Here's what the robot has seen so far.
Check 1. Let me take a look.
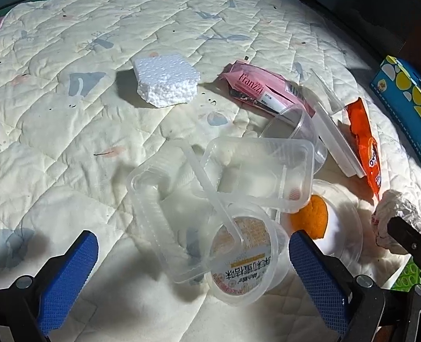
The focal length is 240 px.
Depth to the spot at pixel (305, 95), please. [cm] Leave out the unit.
27.3

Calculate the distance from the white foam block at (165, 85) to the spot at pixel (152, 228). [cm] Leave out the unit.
13.5

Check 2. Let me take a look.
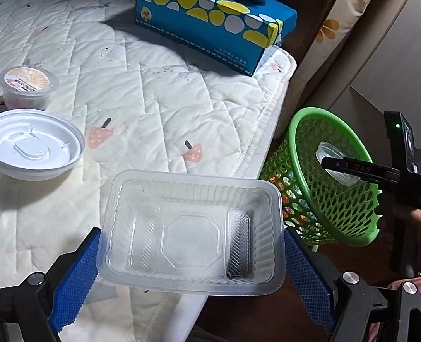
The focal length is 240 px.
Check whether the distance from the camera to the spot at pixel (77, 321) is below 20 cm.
yes

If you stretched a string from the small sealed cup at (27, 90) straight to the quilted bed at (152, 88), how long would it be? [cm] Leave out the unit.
14.2

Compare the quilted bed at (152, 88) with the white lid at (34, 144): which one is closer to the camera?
white lid

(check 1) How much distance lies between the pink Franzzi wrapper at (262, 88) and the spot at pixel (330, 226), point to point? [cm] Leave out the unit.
15.9

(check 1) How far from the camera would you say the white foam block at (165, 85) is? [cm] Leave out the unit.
21.7

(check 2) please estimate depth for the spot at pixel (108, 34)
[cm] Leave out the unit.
30.1

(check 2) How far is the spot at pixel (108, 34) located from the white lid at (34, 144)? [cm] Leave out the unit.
23.4

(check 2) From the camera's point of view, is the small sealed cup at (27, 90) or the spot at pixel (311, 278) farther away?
small sealed cup at (27, 90)

